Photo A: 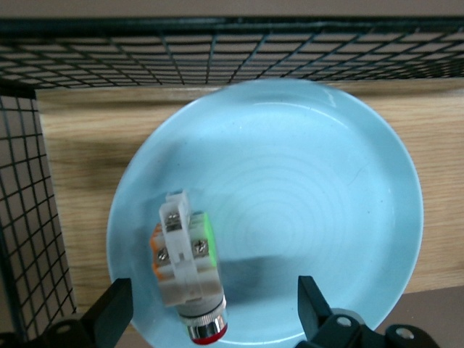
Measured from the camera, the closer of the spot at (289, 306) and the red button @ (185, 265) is the red button @ (185, 265).
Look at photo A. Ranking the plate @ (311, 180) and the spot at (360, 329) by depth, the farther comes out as the plate @ (311, 180).
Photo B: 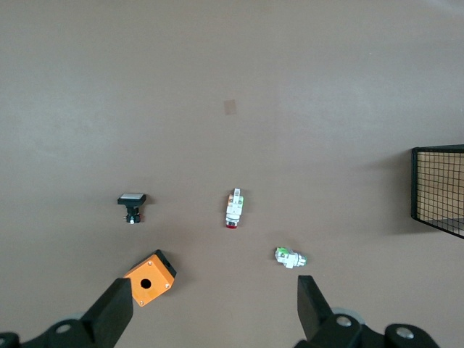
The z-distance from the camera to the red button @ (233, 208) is 0.576 m.
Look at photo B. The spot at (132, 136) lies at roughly 0.590 m from the camera.
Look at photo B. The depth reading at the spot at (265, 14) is 0.564 m.
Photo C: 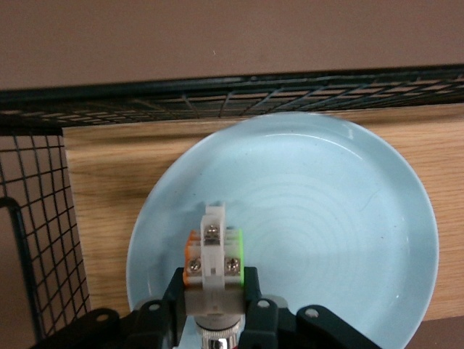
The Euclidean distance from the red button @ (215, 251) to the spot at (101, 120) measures 0.083 m.
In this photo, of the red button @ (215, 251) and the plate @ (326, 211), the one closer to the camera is the red button.
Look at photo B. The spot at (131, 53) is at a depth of 0.570 m.
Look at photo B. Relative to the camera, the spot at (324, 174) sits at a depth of 0.605 m.
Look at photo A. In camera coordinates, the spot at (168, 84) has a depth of 0.152 m.
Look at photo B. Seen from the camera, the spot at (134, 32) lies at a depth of 0.565 m.
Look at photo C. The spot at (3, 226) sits 0.314 m from the camera.
